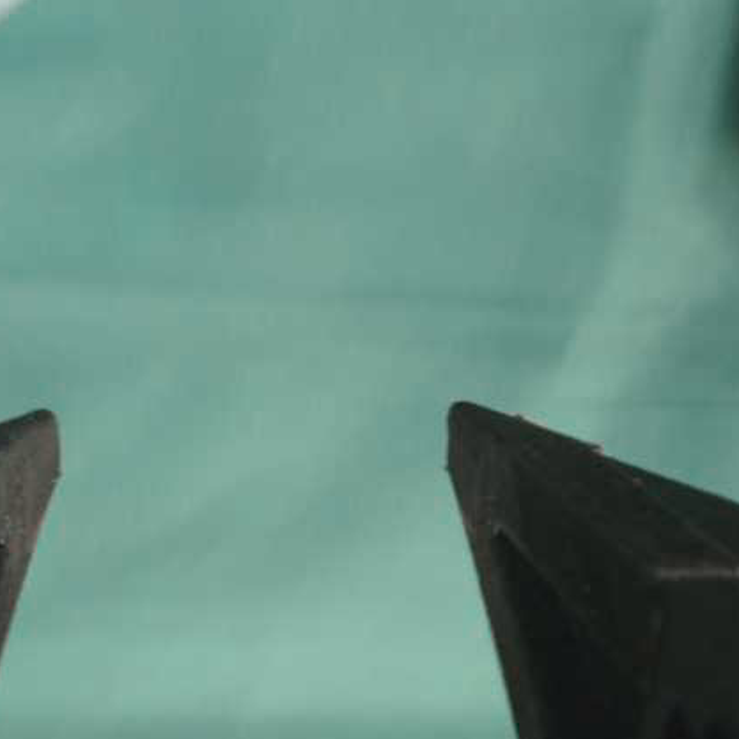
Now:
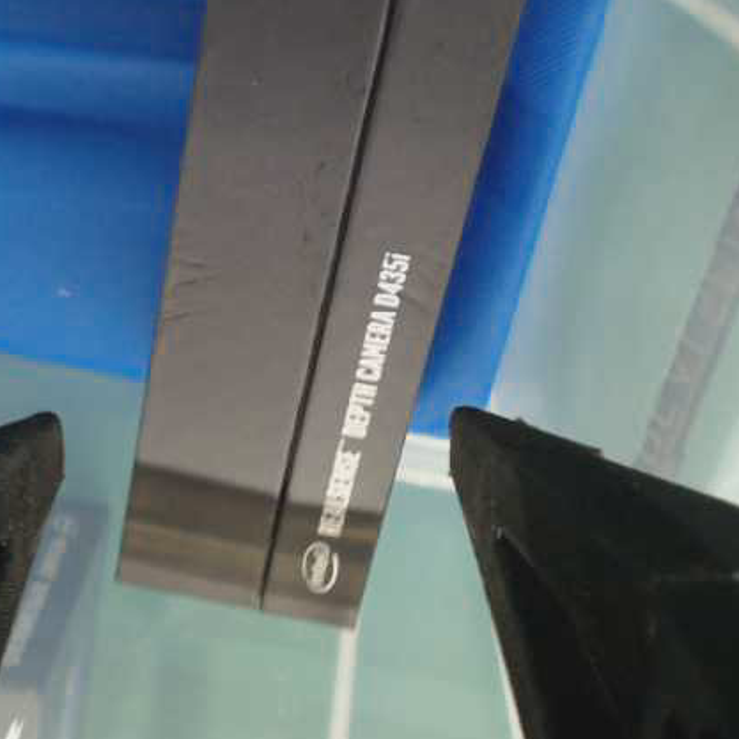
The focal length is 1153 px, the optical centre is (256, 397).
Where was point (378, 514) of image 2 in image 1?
out of view
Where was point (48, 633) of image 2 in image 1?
out of view
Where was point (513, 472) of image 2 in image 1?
on the gripper
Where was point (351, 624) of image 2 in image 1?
out of view
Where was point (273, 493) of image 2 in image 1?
out of view
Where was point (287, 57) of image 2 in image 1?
out of view
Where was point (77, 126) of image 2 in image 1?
out of view
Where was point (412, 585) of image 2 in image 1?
out of view
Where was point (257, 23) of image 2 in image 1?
out of view
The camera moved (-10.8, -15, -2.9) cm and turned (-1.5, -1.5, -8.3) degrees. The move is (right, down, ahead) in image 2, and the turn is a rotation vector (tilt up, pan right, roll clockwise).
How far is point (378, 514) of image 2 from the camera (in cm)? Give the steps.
Same point in image 1: out of view, so can't triangulate
Estimated depth ≈ 23.2 cm
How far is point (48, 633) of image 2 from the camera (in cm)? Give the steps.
Same point in image 1: out of view, so can't triangulate
Estimated depth ≈ 30.1 cm
